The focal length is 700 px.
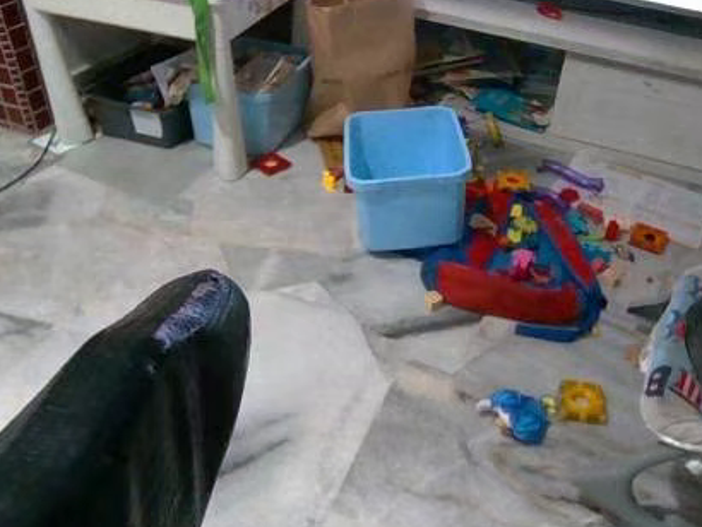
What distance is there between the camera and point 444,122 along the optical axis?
1376 mm

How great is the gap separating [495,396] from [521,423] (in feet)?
0.199

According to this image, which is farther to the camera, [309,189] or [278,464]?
[309,189]

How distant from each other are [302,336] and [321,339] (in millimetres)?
33

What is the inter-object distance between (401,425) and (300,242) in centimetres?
47.4

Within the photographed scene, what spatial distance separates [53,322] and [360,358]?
511 millimetres

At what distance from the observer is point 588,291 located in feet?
3.977

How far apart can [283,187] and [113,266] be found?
386mm

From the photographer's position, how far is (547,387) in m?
1.074

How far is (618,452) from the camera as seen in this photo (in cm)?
97.9

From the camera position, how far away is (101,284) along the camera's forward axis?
127.2 cm

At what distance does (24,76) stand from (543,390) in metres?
1.287

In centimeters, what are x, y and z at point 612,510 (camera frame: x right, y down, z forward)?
(34.8, 33.0, 89.1)

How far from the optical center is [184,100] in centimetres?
157.5

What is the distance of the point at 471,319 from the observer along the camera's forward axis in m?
1.196

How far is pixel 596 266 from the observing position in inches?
50.89

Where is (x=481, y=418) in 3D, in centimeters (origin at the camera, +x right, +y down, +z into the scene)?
(19.8, 23.4, 103.0)

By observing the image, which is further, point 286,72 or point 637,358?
point 286,72

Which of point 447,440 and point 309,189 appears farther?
point 309,189

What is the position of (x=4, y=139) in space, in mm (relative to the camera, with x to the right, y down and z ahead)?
(-769, -277, 1642)

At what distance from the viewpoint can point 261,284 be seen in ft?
4.165
